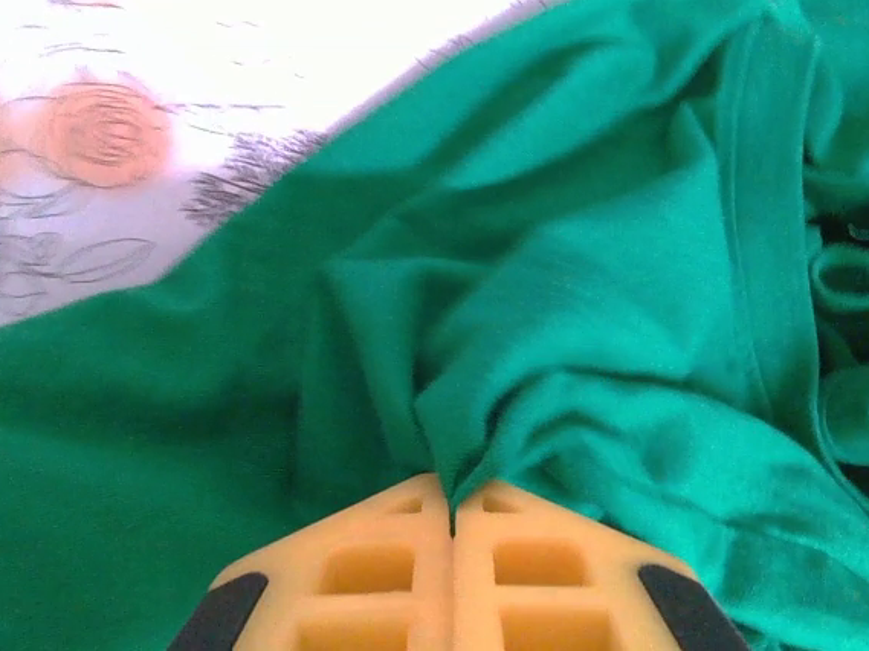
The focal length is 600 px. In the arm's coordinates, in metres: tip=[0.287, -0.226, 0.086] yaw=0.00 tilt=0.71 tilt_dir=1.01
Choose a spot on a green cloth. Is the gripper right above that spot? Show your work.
Green cloth: at (607, 272)
Where the gripper would land: (377, 466)
Gap right in the image ≈ 0.046 m
Gap up in the image ≈ 0.041 m
Image right, in the arm's axes = (cos(yaw), sin(yaw)) = (cos(0.00), sin(0.00)) = (1.000, 0.000)
Image up, in the arm's axes = (-sin(yaw), cos(yaw)) = (0.000, 1.000)
Move = gap right × image right + gap up × image up = 0.046 × (1.000, 0.000) + 0.041 × (0.000, 1.000) = (0.046, 0.041) m
Target = tip + move = (0.287, -0.226) + (0.046, 0.041) = (0.333, -0.185) m
Length of the move = √(0.046² + 0.041²) = 0.062 m
Lined up (within 0.02 m)? 0.062 ≥ 0.02, so no
